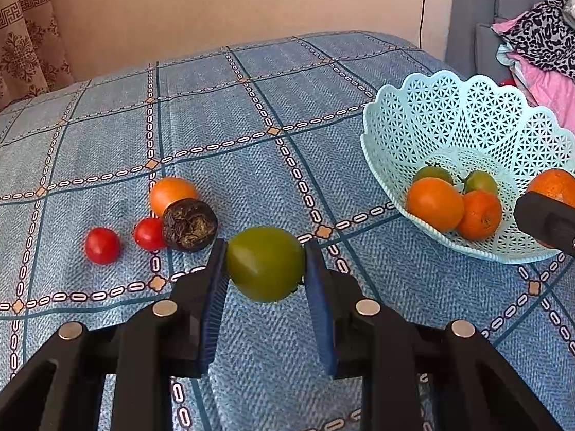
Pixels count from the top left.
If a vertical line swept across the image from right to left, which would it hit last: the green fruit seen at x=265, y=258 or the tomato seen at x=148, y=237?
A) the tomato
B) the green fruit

A

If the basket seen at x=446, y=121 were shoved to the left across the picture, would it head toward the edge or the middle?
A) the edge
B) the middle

B

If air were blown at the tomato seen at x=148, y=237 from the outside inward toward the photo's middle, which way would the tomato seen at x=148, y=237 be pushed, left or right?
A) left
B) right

B

